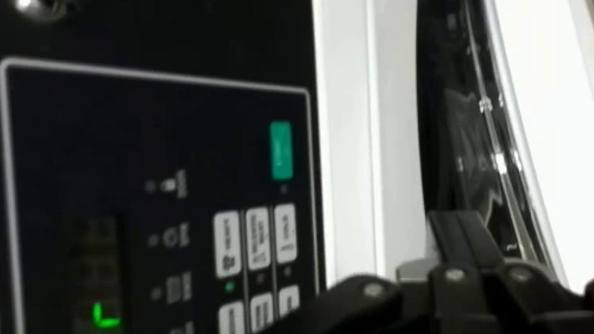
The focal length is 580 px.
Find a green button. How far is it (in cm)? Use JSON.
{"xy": [282, 150], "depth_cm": 23.5}
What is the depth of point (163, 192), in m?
0.19
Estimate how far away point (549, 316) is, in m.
0.10
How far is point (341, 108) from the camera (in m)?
0.27
